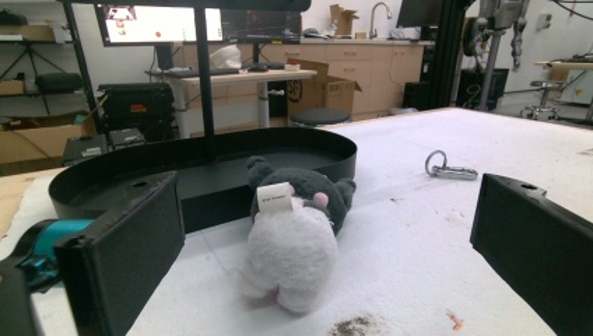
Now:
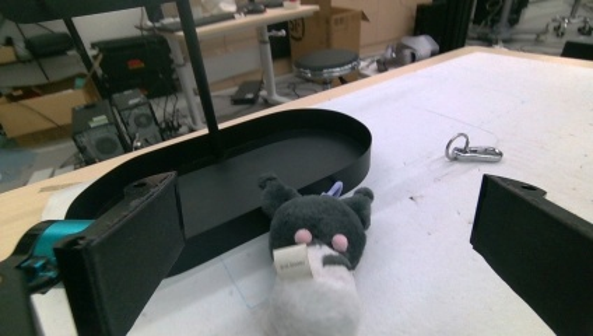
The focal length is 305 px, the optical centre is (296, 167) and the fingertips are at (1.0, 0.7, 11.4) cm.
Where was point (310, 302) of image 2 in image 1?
[287, 230]
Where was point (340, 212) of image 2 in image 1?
[323, 181]
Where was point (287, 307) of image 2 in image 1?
[265, 236]
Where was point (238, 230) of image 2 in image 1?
[222, 210]
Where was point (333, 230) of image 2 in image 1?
[315, 190]
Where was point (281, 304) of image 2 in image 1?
[259, 234]
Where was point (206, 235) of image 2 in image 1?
[190, 206]
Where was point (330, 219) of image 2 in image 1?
[313, 183]
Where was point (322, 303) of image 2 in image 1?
[300, 232]
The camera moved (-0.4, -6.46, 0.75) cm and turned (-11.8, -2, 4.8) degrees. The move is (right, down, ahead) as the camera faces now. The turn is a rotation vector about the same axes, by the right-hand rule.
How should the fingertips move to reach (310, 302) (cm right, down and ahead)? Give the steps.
In image 1: (287, 230)
Lens distortion: small
With the camera's turn undone = (287, 230) rotated by (11.8, 2, -4.8) degrees = (300, 166)
Disparity in y = 166 - 302 = -136 px
Pixels from centre = 166 - 167 = -1 px
Depth = (focal length * move down - pixels from centre * move ahead) / disparity = (305 * (-6.46) - (-1) * 0.75) / (-136) = (-1970.3 - (-0.75)) / (-136) = -1969.55 / (-136) = 14.5 cm
Right of the camera = (x - centre x) * depth / focal length = (310 - 296) * 14.5 / 305 = 0.7 cm
Down from the camera = (y - centre y) * depth / focal length = (302 - 167) * 14.5 / 305 = 6.4 cm
From the fingertips = (right, down, depth) - fingertips = (0.7, 6.4, 14.5) - (1.0, 0.7, 11.4) = (-0.3, 5.7, 3.1) cm
Between the fingers? no
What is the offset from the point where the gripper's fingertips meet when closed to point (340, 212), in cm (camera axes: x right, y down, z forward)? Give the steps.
In image 1: (323, 181)
Lens distortion: small
With the camera's turn undone = (323, 181) rotated by (11.8, 2, -4.8) degrees = (333, 115)
Disparity in y = 115 - 212 = -97 px
Pixels from centre = 115 - 167 = -52 px
Depth = (focal length * move down - pixels from centre * move ahead) / disparity = (305 * (-6.46) - (-52) * 0.75) / (-97) = (-1970.3 - (-39)) / (-97) = -1931.3 / (-97) = 19.9 cm
Right of the camera = (x - centre x) * depth / focal length = (340 - 296) * 19.9 / 305 = 2.9 cm
Down from the camera = (y - centre y) * depth / focal length = (212 - 167) * 19.9 / 305 = 2.9 cm
From the fingertips = (right, down, depth) - fingertips = (2.9, 2.9, 19.9) - (1.0, 0.7, 11.4) = (1.9, 2.2, 8.5) cm
Between the fingers? no
